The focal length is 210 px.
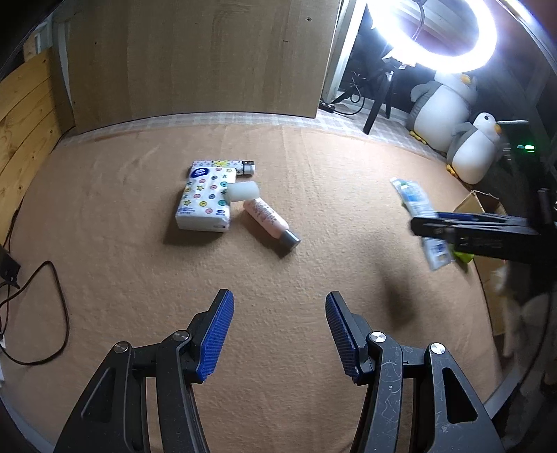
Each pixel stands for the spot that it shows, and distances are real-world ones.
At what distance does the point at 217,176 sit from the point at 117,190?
0.152 meters

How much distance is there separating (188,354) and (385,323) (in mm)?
196

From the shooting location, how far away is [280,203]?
250mm

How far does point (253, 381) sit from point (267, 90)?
43.2cm

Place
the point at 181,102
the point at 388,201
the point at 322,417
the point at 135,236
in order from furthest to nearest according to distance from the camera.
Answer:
the point at 181,102
the point at 388,201
the point at 135,236
the point at 322,417

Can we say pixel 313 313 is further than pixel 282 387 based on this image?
Yes

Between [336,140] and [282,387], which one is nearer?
[282,387]

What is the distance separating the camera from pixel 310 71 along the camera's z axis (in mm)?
305

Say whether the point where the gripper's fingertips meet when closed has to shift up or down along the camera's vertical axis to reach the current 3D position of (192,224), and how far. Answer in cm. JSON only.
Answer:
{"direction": "up", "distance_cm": 4.7}

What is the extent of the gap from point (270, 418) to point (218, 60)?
49.4 cm

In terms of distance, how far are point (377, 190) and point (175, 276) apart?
11.38 inches

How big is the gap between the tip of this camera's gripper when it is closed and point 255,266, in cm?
7.9

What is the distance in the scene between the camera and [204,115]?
0.339m

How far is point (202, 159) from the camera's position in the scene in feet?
0.890

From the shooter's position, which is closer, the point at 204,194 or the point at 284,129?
the point at 204,194

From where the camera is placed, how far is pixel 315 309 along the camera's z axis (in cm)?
19.2

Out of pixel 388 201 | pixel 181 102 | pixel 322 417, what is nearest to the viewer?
pixel 322 417

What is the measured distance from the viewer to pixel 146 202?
0.728 ft

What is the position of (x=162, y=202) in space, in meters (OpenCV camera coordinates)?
(-0.139, -0.042, 0.226)

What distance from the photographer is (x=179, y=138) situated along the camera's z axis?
0.290m

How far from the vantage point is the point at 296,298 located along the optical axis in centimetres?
19.5

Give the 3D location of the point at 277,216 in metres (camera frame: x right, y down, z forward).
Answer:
(-0.002, -0.021, 0.217)

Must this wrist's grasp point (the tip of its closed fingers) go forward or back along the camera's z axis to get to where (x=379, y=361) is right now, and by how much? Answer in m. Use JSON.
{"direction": "back", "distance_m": 0.070}

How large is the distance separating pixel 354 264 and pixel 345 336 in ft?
0.502

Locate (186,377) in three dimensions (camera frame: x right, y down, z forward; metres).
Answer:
(-0.034, 0.052, 0.061)

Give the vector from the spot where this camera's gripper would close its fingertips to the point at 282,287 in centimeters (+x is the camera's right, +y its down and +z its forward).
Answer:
(0.3, 1.3, 6.8)

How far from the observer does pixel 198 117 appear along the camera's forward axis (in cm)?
33.3
